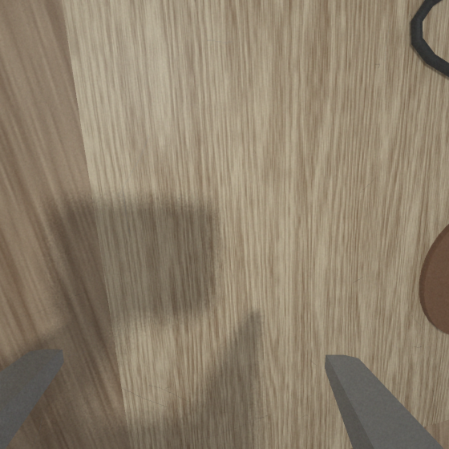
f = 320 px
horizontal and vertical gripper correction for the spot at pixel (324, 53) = 0.052 m right / 0.093 m up
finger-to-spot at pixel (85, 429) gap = 0.125 m
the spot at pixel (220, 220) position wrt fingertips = 0.004 m right / 0.016 m up / 0.081 m forward
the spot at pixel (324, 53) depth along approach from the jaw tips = 0.095 m
